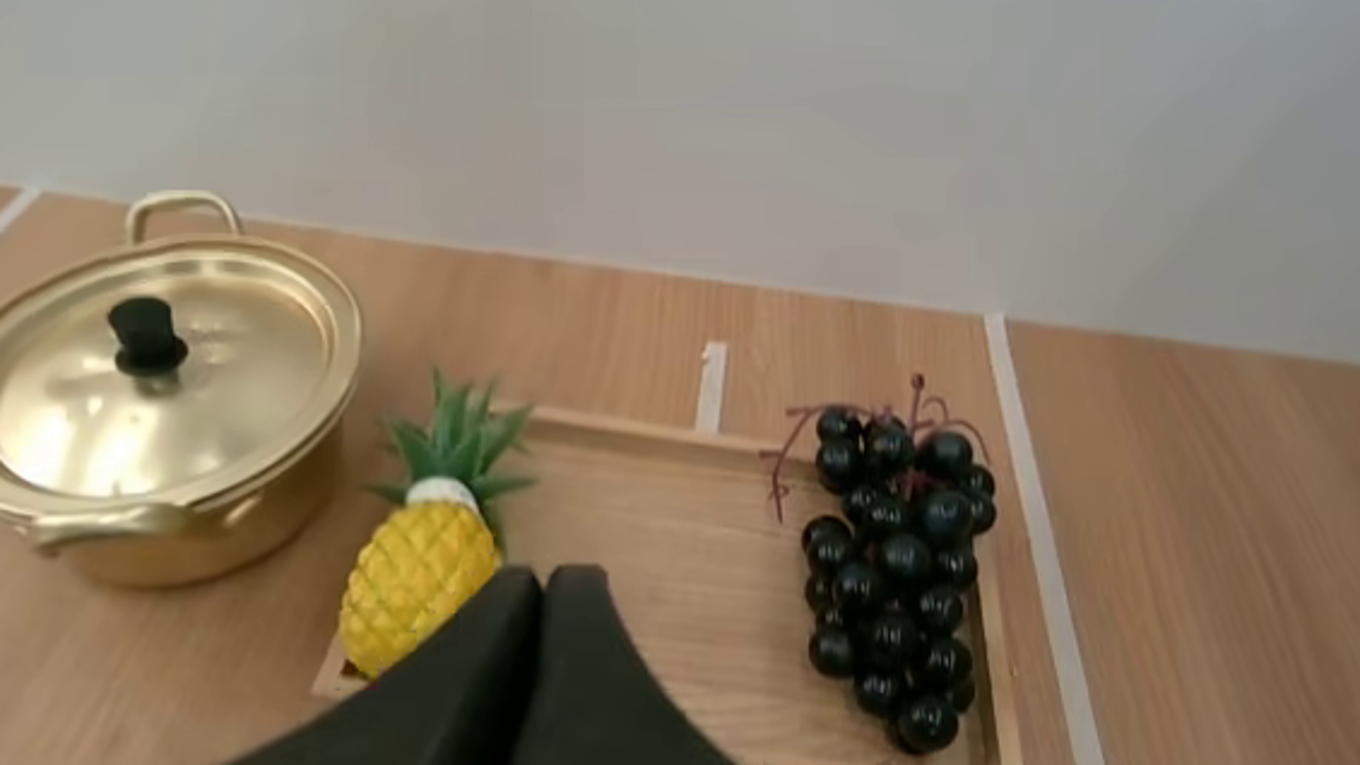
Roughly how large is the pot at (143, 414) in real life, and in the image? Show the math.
Physical size: about 16.6 cm
Edge pixels: (29, 291), (314, 513)
Size in the image = sqrt((314 - 29)^2 + (513 - 291)^2) = 361 px
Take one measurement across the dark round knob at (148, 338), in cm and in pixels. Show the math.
Physical size: about 3.2 cm
Edge pixels: (141, 296), (155, 374)
Size in the image = sqrt((155 - 141)^2 + (374 - 296)^2) = 79 px
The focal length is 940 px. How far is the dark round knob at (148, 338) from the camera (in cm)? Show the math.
Depth = focal length * physical size / size in the image = 940 * 3.2 / 79 = 38.1 cm
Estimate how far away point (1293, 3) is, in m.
0.42
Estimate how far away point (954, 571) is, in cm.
36.8
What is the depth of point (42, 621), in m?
0.38
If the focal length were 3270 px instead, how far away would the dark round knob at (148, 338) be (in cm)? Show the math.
Depth = focal length * physical size / size in the image = 3270 * 3.2 / 79 = 132.5 cm
